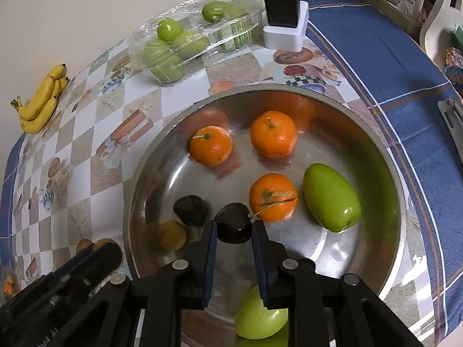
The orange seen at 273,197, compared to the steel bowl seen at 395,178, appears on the left side in the image.
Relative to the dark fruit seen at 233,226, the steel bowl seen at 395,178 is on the right in the image.
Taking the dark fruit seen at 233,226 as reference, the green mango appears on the right side in the photo.
